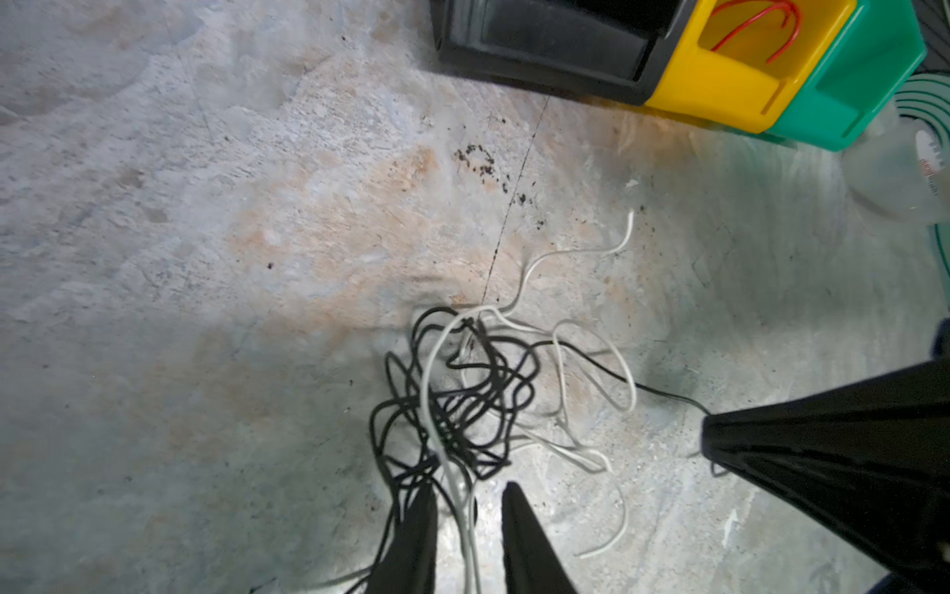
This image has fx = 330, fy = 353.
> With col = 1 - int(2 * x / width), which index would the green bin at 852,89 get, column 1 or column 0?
Column 0.
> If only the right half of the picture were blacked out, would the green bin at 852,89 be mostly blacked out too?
Yes.
